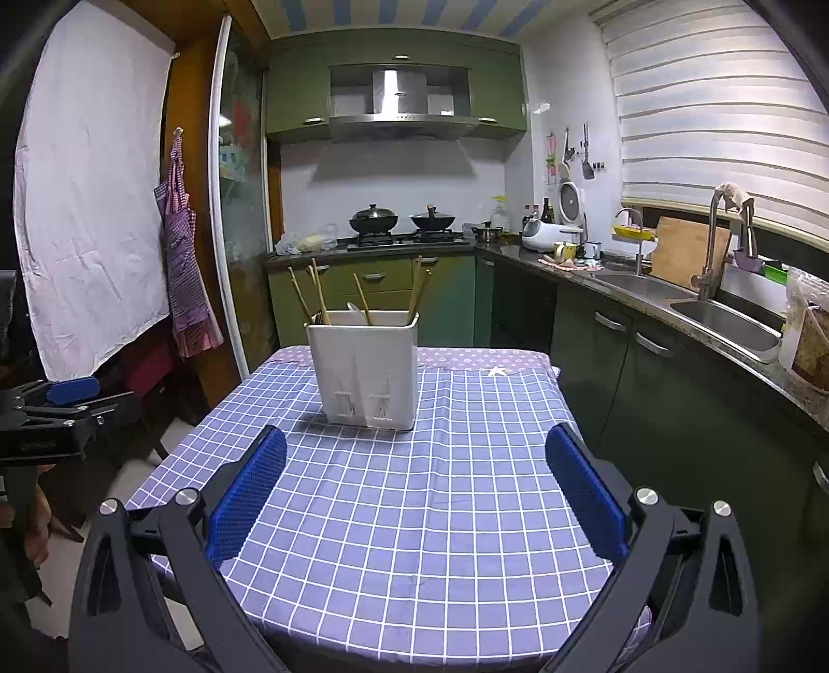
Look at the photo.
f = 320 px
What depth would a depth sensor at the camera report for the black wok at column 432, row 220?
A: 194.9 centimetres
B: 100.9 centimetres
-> A
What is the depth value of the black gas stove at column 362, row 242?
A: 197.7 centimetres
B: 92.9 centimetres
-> A
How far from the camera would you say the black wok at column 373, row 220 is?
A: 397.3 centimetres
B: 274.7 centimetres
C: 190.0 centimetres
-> C
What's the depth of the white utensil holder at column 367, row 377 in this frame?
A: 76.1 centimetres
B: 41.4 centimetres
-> B
